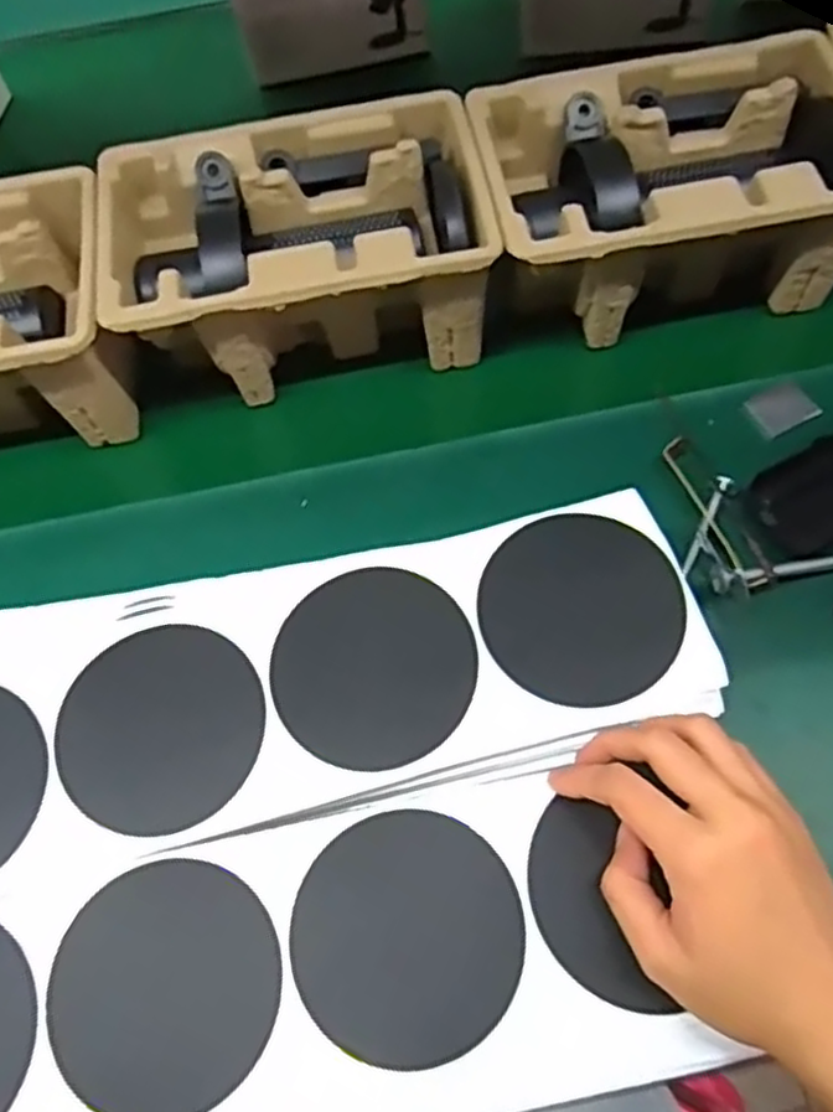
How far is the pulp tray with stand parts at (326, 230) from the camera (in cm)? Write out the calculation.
Edge pixels: (97, 294), (498, 224)
Actual span ≈ 25.6 cm
Span in pixels = sqrt((498 - 97)^2 + (294 - 224)^2) = 407 px
Focal length ≈ 860 px
Distance = focal length * actual span / span in pixels = 860 * 25.6 / 407 = 54.1 cm
